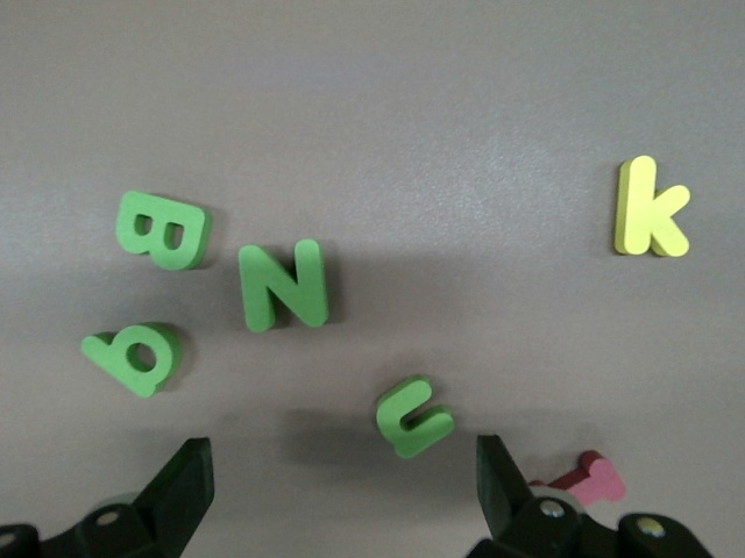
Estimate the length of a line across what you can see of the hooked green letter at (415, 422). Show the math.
Real span ≈ 2.5 cm
Edge pixels: (392, 388), (431, 446)
Span in the image = √((431 − 392)² + (446 − 388)²) = 70 px
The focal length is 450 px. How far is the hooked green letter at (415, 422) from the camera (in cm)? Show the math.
Depth = focal length × real span / span in the image = 450 × 2.5 / 70 = 16.1 cm
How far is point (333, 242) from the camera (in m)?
0.165
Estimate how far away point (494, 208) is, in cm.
16.2
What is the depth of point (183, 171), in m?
0.165
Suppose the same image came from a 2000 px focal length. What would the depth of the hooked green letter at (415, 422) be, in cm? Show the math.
Depth = focal length × real span / span in the image = 2000 × 2.5 / 70 = 71.4 cm
